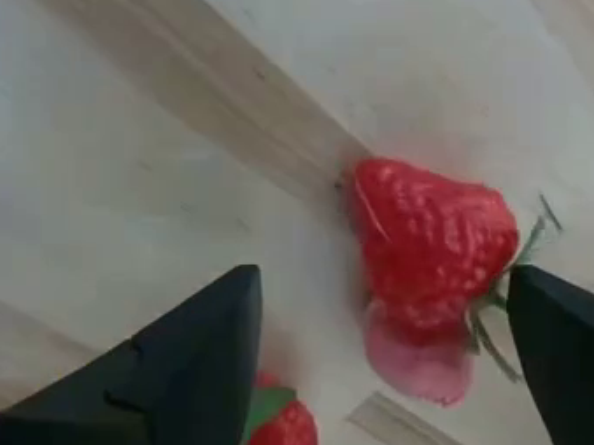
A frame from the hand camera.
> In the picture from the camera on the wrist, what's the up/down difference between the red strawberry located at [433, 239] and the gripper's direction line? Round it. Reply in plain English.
1 cm up in the wrist view.
